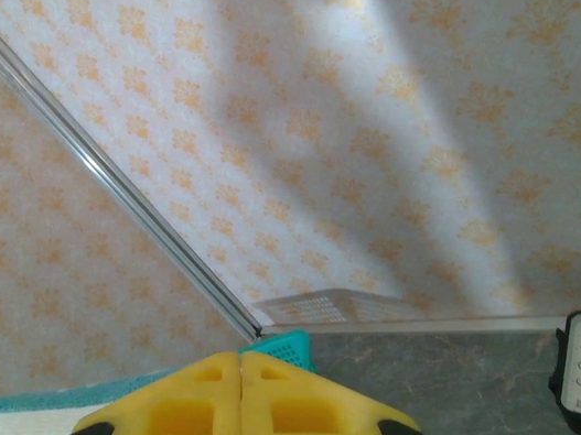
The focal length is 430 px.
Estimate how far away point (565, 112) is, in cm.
44.4
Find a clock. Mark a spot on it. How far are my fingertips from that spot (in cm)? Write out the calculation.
Where the fingertips would meet: at (244, 373), depth ≈ 9.3 cm
Clock: at (570, 380), depth ≈ 50.2 cm
Ahead = object depth − fingertip depth = 50.2 − 9.3 = 40.9 cm
Right of the fingertips ≈ 38.5 cm
Down from the fingertips ≈ 16.4 cm
Total distance = √(ahead² + right² + down²) = √(40.9² + 38.5² + 16.4²) = 58.5 cm
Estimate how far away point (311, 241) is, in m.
0.755
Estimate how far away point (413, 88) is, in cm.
49.8
